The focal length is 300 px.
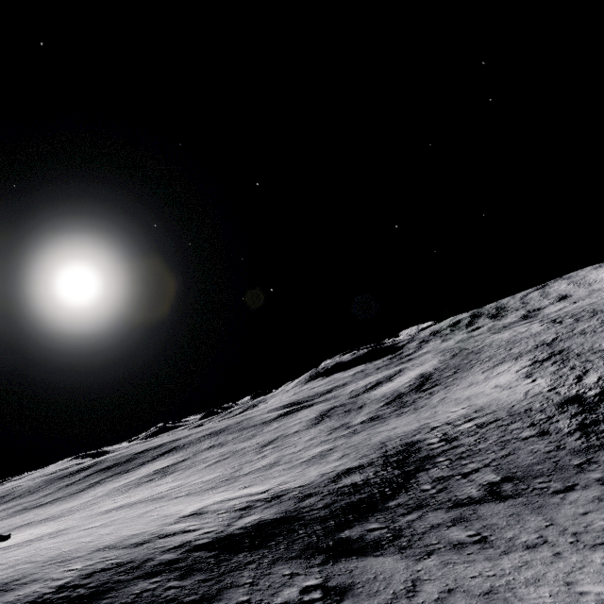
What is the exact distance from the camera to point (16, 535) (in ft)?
95.2

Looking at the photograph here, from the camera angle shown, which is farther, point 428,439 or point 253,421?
point 253,421

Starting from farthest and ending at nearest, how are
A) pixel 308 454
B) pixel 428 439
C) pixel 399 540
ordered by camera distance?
pixel 308 454
pixel 428 439
pixel 399 540

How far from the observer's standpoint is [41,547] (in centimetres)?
1738

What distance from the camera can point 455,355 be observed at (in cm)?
6662

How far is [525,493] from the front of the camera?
1371cm

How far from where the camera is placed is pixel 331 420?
154 ft

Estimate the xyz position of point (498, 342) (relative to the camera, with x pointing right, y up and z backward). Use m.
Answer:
(40.66, -8.29, -62.41)

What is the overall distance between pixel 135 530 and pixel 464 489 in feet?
60.8

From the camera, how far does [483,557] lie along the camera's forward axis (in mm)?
10289

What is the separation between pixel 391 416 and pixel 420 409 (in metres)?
3.62

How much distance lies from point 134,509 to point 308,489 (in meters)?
16.4

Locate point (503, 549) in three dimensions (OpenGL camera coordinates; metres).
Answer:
(6.99, -8.59, -10.48)

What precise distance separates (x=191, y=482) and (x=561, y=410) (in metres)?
34.7

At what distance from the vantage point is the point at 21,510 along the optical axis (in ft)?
180

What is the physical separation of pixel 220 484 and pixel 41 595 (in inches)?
671

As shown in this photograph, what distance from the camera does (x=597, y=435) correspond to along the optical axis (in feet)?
56.3

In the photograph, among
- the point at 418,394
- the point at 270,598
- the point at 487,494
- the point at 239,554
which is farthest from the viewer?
the point at 418,394

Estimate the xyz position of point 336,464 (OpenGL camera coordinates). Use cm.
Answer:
(277, -1308, -2427)

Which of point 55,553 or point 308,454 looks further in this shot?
point 308,454

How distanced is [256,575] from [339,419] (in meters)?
36.5

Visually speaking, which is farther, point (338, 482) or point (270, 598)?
point (338, 482)

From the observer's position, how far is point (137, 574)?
12.2 m
